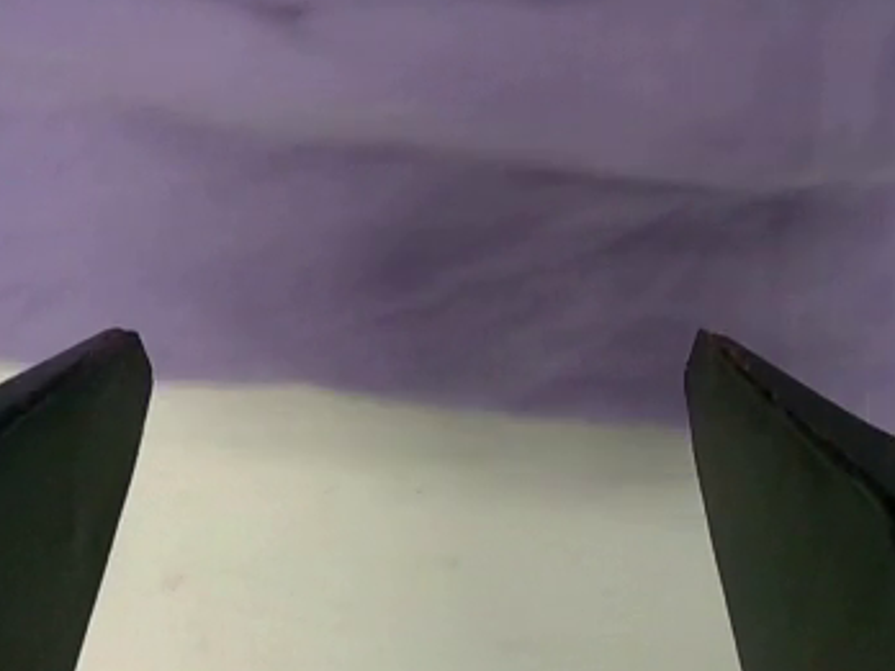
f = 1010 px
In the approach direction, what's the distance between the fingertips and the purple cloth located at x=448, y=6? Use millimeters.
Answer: 94 millimeters
